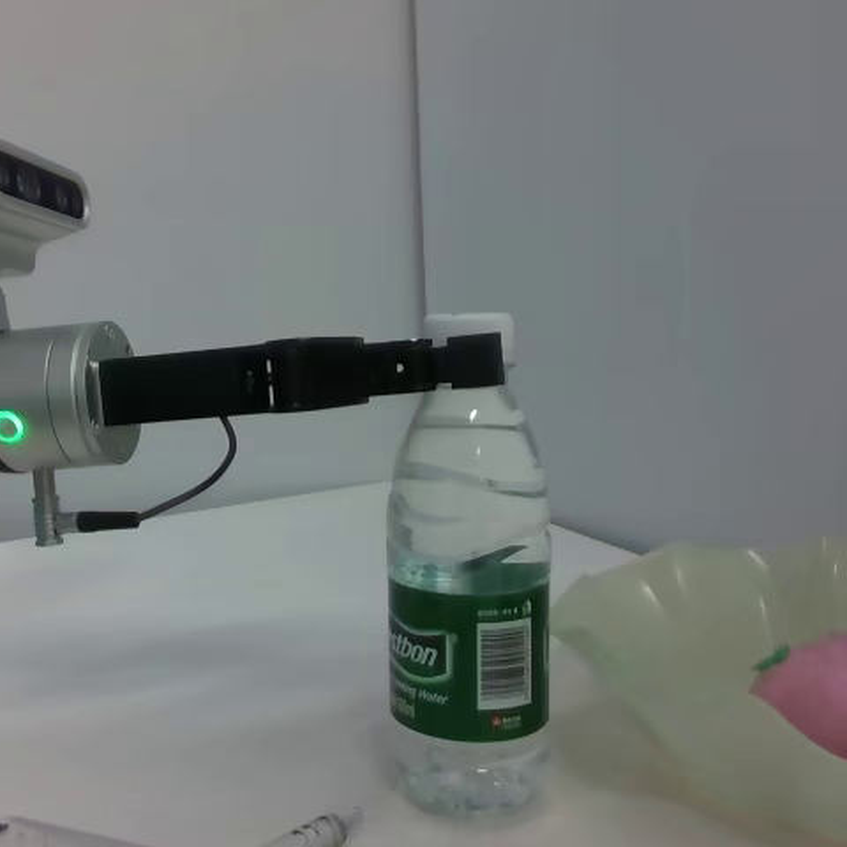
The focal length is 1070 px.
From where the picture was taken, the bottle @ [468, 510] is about 0.373 metres away.
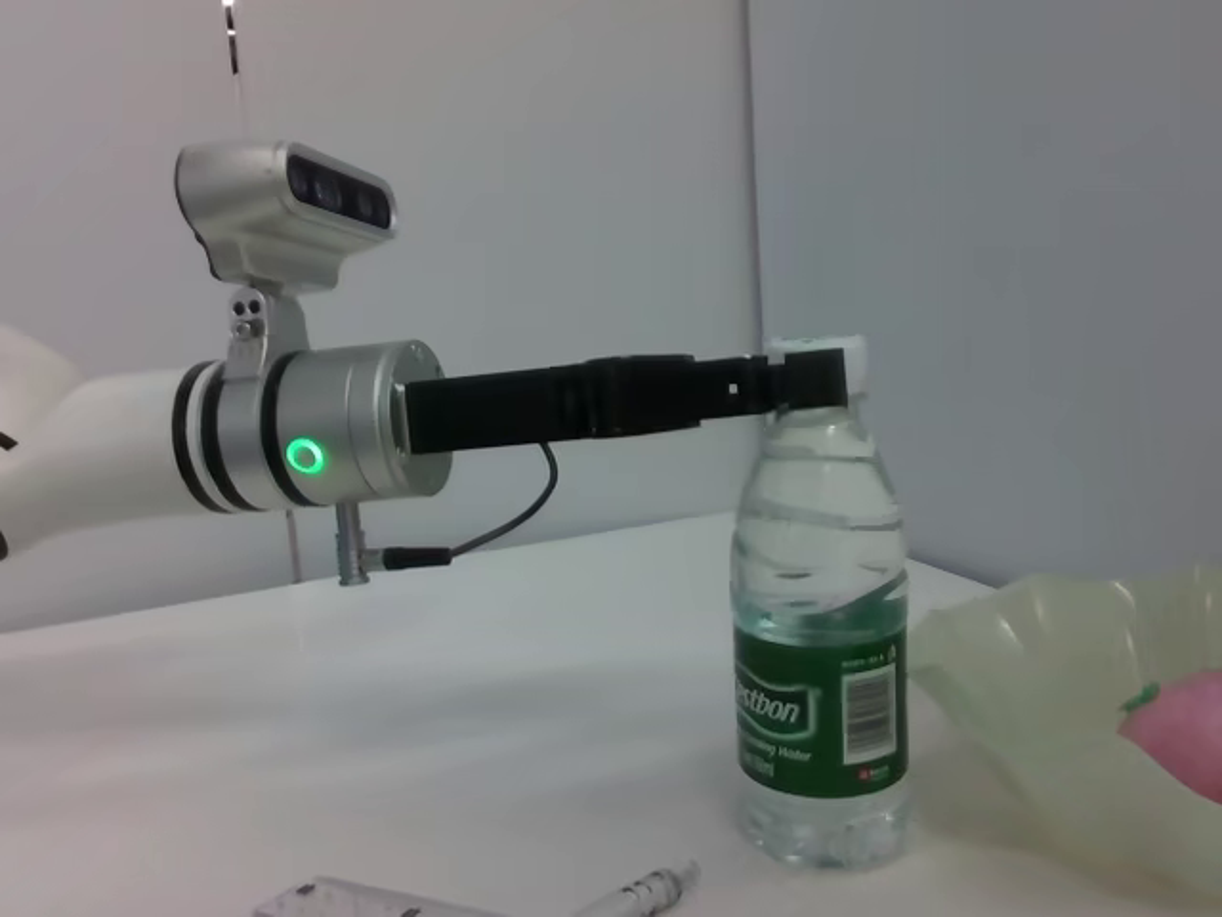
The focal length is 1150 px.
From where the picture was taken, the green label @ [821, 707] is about 0.378 metres away.
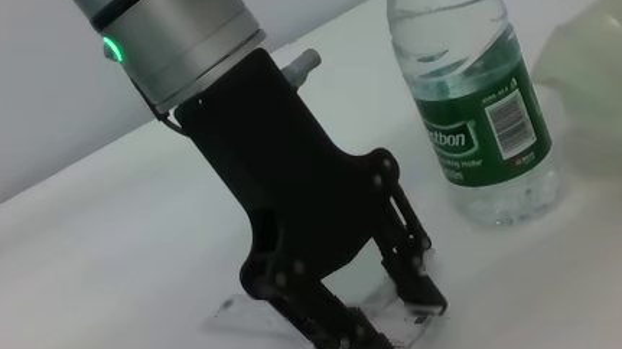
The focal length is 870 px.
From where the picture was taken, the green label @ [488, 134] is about 0.433 metres away.
